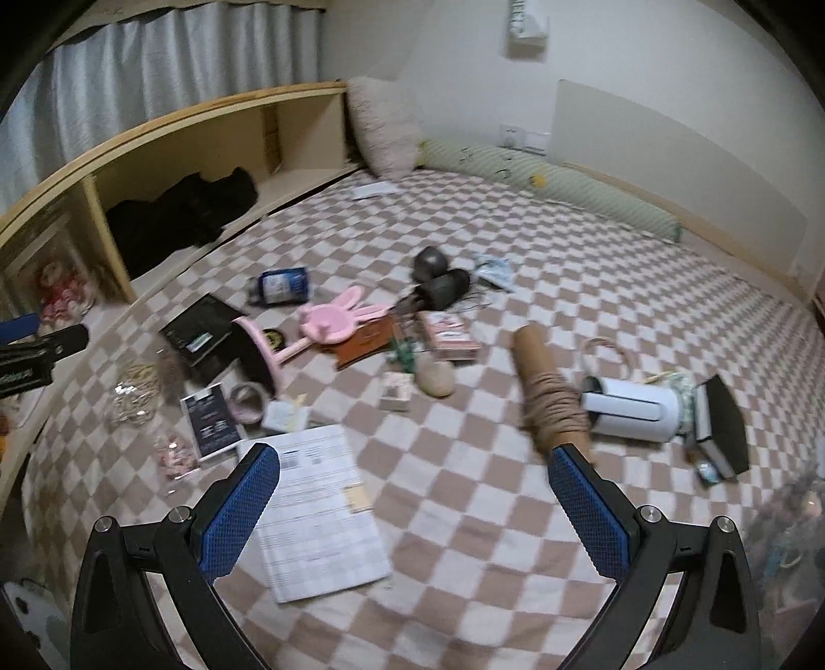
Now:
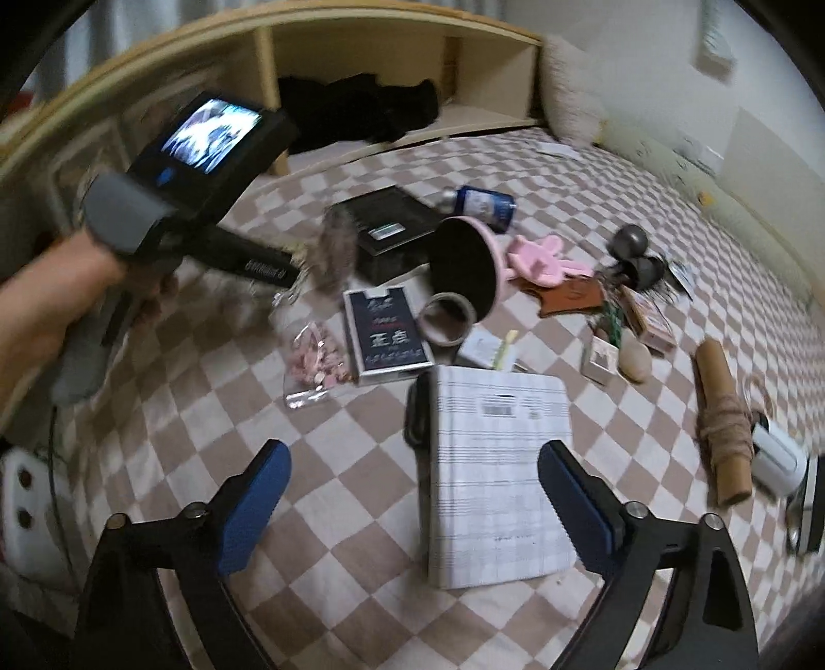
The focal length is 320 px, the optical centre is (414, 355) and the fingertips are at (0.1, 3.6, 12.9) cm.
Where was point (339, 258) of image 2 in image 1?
[167, 377]
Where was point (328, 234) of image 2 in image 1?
[159, 358]
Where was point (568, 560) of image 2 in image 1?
[384, 568]
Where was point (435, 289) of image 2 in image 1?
[248, 377]
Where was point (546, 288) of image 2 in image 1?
[338, 344]
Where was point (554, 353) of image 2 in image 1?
[352, 398]
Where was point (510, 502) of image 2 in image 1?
[311, 531]
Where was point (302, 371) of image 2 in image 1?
[165, 467]
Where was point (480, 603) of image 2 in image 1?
[323, 611]
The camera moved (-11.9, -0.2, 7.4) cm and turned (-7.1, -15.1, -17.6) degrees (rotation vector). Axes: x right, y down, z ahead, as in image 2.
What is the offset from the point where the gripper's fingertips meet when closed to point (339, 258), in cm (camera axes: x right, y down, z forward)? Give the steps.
In image 1: (167, 377)
Lens distortion: too large to triangulate
Depth by eye ≈ 26.5 cm
Right of the camera ≈ -6.6 cm
Down from the camera ≈ -8.5 cm
Offset = (right, down, depth) − fingertips = (-6.6, -8.5, 26.5) − (0.1, 3.6, 12.9) = (-6.7, -12.1, 13.6) cm
Between the fingers? no
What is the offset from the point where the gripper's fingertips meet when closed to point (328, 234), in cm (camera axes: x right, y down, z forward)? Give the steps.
In image 1: (159, 358)
Lens distortion: too large to triangulate
Depth by eye ≈ 26.7 cm
Right of the camera ≈ -7.8 cm
Down from the camera ≈ -10.9 cm
Offset = (right, down, depth) − fingertips = (-7.8, -10.9, 26.7) − (0.1, 3.6, 12.9) = (-7.9, -14.5, 13.8) cm
Between the fingers? no
